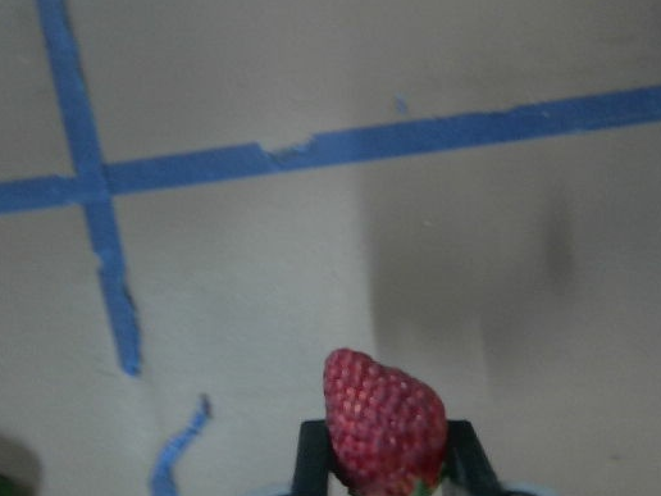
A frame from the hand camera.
Seen from the camera, pixel (55,446) lies at a depth of 20 centimetres.
Measured point to point, pixel (456,183) and pixel (77,203) are 12 centimetres apart.
By my estimate, pixel (46,381) is 20 centimetres from the camera.
